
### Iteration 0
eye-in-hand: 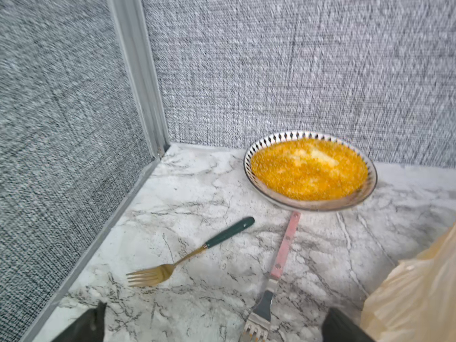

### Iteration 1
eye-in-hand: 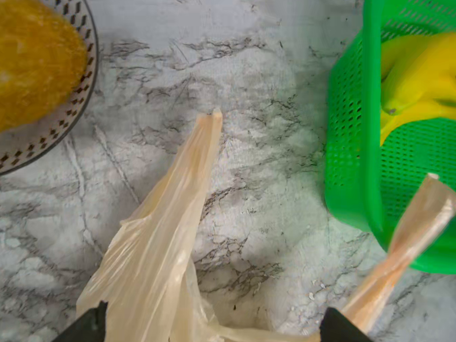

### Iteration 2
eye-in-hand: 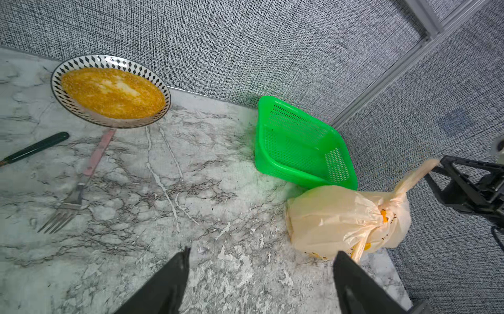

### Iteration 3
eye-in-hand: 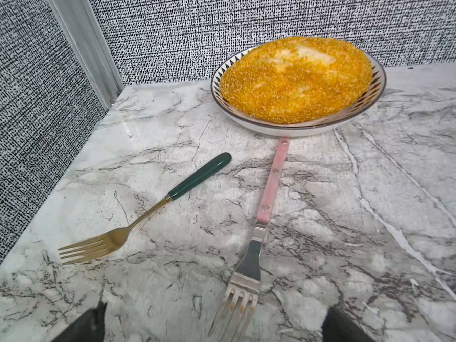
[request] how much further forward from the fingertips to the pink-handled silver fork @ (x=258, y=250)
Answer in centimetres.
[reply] 8.5 centimetres
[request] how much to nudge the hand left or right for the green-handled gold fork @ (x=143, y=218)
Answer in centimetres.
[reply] 6.4 centimetres left
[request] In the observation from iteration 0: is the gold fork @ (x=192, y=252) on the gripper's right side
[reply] no
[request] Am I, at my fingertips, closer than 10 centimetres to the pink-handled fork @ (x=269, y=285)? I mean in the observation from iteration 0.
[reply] no
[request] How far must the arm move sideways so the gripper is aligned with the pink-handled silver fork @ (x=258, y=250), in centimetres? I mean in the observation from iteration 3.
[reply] 4.3 centimetres right
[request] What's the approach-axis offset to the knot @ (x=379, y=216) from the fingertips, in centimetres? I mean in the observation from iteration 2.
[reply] 18.5 centimetres
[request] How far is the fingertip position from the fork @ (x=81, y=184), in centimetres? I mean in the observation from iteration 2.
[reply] 37.2 centimetres
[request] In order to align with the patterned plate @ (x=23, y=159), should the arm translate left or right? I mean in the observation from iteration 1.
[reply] left
